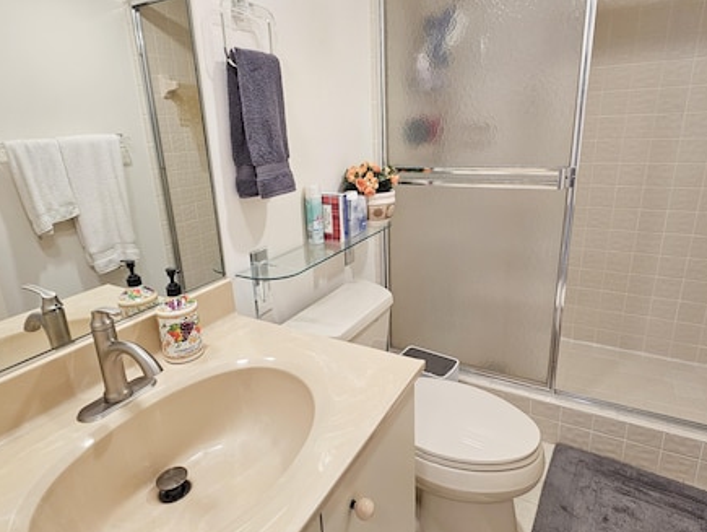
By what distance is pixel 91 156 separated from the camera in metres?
0.89

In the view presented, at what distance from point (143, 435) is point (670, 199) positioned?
8.06 ft

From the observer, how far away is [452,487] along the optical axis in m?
1.22

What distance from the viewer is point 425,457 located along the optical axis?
4.06 feet

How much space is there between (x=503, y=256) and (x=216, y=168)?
117 centimetres

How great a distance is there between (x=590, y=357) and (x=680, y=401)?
0.46 metres

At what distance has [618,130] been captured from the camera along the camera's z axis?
7.11 feet

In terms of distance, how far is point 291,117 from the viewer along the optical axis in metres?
1.37

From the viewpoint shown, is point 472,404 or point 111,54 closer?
point 111,54

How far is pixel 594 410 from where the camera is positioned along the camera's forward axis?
1.73 metres

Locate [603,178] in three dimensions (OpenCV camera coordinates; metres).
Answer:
(1.32, -0.46, 2.24)

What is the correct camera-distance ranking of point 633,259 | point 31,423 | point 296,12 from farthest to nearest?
point 633,259, point 296,12, point 31,423

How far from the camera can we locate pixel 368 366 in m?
0.90

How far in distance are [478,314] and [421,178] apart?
64cm

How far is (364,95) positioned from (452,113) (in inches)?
14.4

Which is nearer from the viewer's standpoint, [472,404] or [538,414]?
[472,404]

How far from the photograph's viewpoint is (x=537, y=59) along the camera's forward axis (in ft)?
4.82

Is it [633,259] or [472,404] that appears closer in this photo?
[472,404]

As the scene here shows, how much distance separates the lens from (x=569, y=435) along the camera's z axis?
1.79 metres

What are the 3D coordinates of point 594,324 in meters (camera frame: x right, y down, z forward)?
(1.36, 0.33, 2.44)

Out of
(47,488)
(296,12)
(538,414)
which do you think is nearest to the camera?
(47,488)

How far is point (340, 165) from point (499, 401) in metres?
1.02

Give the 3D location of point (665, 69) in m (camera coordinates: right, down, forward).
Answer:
(1.48, -0.94, 2.01)
